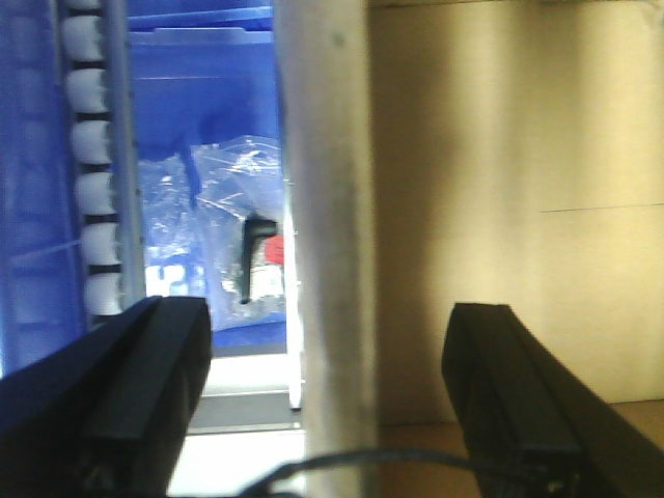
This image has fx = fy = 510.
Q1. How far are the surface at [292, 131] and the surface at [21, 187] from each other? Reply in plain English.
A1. I'd say 11.1 inches.

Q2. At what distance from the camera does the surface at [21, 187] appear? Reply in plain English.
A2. That's 12.1 inches.

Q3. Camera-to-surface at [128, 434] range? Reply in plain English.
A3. Approximately 3.0 inches.

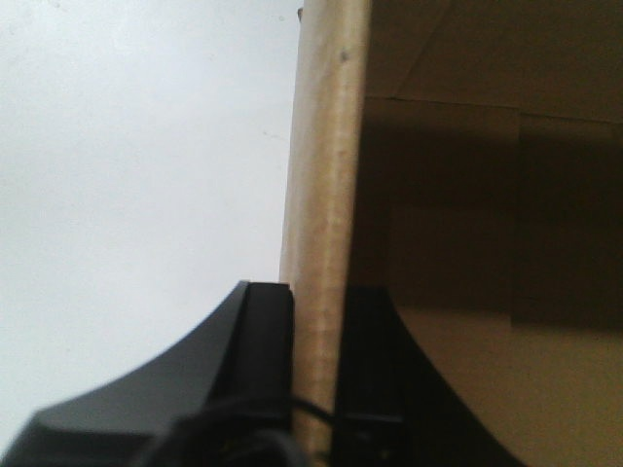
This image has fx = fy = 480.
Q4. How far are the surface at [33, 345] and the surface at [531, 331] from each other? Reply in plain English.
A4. I'd say 13.5 inches.

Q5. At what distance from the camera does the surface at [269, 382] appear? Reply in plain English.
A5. That's 3.3 inches.

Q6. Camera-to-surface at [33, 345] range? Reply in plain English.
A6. Approximately 13.4 inches.

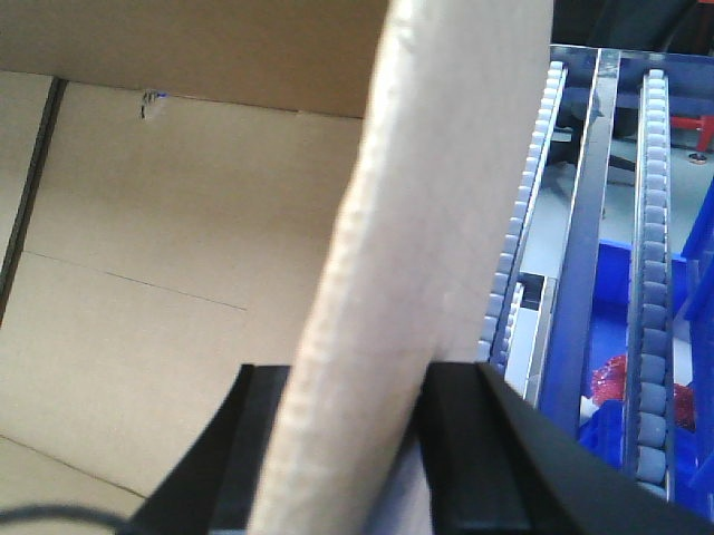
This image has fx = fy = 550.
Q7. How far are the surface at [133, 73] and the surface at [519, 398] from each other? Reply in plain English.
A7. I'd say 13.7 inches.

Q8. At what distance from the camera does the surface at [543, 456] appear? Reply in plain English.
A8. That's 3.0 inches.

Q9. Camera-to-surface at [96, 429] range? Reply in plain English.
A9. Approximately 13.9 inches.

